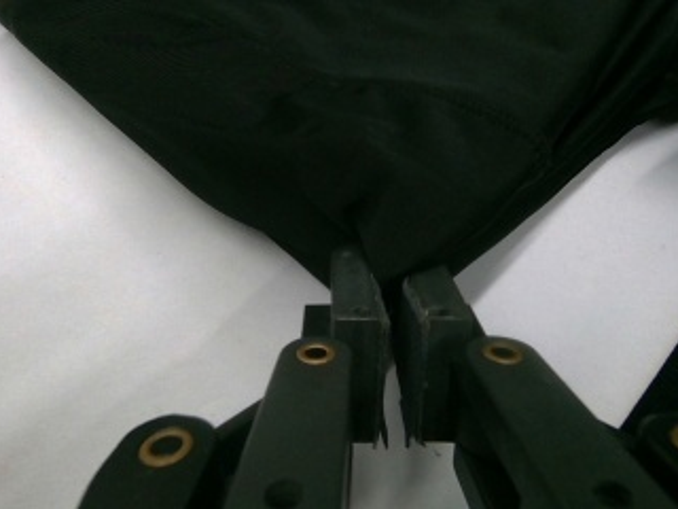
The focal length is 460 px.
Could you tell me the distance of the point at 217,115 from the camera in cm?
11.7

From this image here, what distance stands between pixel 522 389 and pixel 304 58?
0.359 ft

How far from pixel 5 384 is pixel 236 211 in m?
0.066

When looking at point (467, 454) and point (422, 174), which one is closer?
point (467, 454)

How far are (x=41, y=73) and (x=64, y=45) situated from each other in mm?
23

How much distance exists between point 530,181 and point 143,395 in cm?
10.1

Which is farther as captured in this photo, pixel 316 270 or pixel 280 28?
pixel 280 28

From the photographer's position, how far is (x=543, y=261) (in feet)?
0.407

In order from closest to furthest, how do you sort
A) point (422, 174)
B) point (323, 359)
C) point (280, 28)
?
1. point (323, 359)
2. point (422, 174)
3. point (280, 28)

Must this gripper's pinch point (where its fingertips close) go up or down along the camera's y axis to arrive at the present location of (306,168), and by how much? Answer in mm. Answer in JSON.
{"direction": "up", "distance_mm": 27}

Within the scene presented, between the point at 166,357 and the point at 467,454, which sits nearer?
the point at 467,454

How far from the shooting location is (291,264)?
10.5 cm

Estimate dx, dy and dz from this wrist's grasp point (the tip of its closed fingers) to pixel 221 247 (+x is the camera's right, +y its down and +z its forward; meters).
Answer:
(-0.040, -0.009, 0.008)

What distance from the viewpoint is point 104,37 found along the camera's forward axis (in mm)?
136

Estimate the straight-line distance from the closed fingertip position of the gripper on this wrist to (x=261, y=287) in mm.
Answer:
29

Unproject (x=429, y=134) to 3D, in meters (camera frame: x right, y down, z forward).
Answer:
(0.021, -0.027, 0.105)

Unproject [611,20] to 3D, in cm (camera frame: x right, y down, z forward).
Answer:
(7.6, -6.5, 12.8)

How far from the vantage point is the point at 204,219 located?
0.120 m

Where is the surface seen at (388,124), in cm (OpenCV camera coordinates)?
(1.2, -3.1, 11.0)

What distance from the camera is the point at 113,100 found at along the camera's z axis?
4.89 inches

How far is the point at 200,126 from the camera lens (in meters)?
0.115

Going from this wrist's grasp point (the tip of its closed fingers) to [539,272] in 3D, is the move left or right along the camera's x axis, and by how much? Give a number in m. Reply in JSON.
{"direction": "right", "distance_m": 0.045}

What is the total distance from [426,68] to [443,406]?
96mm

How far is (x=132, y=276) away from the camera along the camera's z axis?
11.8 centimetres

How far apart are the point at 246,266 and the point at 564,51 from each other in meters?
0.105

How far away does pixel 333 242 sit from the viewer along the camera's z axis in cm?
10.1

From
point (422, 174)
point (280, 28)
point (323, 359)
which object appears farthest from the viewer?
point (280, 28)
